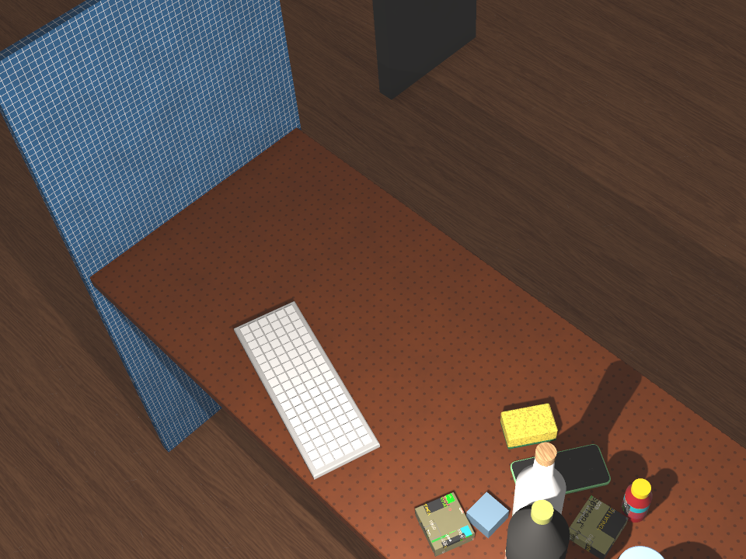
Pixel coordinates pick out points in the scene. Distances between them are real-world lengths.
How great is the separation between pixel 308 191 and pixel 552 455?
3.083 feet

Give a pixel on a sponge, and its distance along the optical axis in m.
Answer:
(528, 425), 1.799 m

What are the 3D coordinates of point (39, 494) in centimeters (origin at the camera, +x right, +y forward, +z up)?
(-86.0, 266.3, -55.5)

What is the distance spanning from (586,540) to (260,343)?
0.70 meters

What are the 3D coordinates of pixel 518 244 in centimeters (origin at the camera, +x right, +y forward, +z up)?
(43.0, 304.9, 10.4)

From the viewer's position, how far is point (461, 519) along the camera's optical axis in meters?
1.71

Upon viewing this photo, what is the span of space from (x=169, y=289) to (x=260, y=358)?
270mm

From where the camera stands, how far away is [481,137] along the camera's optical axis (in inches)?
130.61

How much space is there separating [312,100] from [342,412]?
1.82 meters

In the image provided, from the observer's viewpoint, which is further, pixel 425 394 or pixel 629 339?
pixel 629 339

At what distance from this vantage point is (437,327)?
197.9 cm

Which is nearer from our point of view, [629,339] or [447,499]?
[447,499]

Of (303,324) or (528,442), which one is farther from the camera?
(303,324)

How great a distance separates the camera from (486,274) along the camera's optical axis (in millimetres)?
2046

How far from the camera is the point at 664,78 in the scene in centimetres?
342.4

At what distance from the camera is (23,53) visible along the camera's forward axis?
1685 millimetres

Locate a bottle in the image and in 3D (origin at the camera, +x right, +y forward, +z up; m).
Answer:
(537, 533), at (0.228, 1.433, -0.353)

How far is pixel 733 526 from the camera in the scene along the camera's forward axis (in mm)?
1707

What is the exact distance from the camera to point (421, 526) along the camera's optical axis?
1.73 meters
